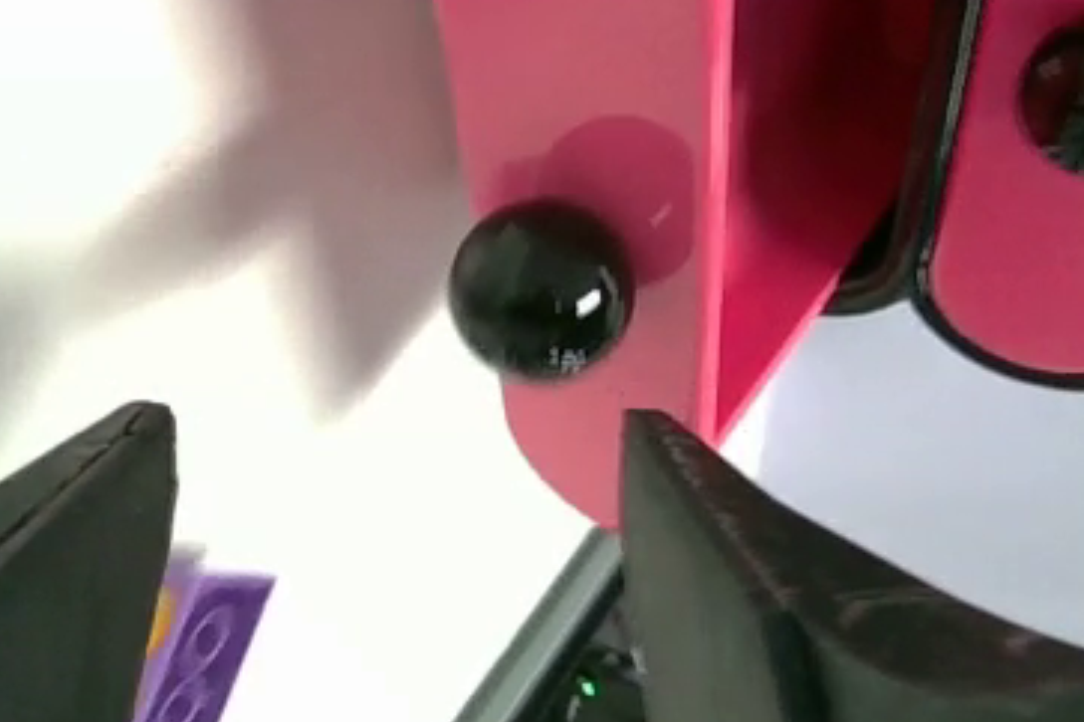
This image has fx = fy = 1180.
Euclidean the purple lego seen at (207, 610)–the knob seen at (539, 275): 115 mm
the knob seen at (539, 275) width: 30 mm
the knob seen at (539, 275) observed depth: 187 mm
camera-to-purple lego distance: 251 mm
